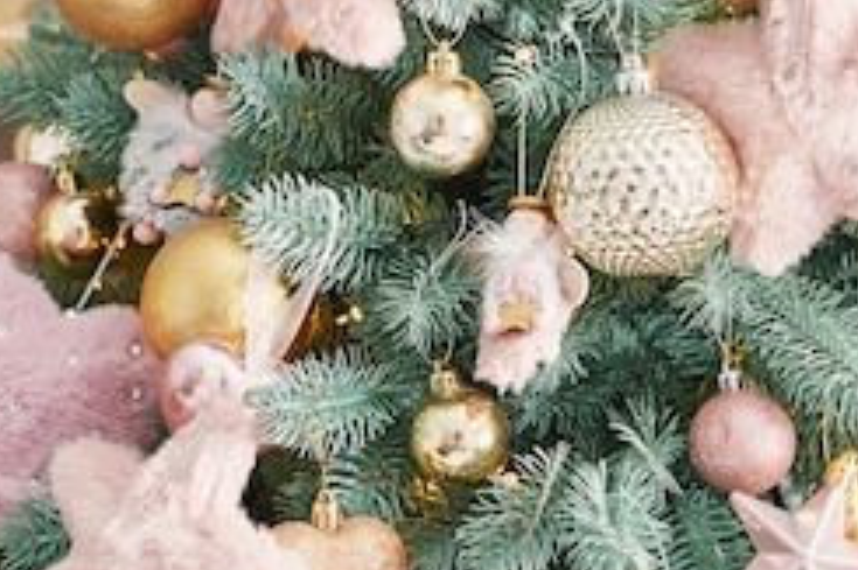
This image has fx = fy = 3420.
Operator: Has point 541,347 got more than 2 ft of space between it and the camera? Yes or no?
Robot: Yes.
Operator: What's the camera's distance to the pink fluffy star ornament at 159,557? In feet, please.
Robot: About 4.2 ft.
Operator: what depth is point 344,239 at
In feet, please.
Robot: It's roughly 4.2 ft from the lens.
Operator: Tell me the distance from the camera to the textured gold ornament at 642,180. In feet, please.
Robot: Maybe 4.0 ft.
